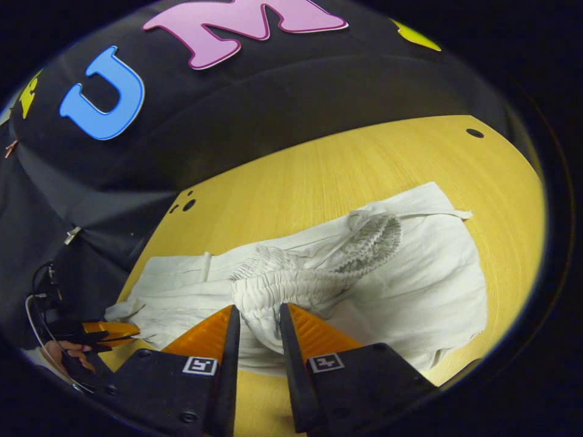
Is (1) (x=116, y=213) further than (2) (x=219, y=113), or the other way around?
(1) (x=116, y=213)

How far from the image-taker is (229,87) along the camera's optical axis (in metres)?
0.37

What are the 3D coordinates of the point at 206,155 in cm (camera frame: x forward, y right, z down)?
(55.5, -26.4, -23.7)

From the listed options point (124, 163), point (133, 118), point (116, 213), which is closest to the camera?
point (133, 118)

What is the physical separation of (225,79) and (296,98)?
0.625 ft

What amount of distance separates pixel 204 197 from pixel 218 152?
174 mm

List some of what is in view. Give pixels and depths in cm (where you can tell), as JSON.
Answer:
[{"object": "cable", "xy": [29, 306]}, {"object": "elastic waistband", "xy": [284, 279]}, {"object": "trousers", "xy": [412, 285]}, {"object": "worktop", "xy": [290, 176], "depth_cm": 45.9}]

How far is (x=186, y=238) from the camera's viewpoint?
454 mm

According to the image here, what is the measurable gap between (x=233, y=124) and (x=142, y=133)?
29.7 centimetres

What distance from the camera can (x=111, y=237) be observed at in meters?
0.65

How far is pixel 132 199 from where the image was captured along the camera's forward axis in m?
0.65

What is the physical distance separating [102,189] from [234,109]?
2.321 ft

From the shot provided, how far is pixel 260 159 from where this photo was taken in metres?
0.61

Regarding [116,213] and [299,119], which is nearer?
[299,119]

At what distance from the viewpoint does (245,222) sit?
39.9 cm

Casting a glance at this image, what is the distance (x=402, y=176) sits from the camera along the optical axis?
0.31 metres

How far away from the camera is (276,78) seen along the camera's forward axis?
0.36 metres

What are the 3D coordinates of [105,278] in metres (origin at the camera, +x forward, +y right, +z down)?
(0.603, -0.927, 0.356)
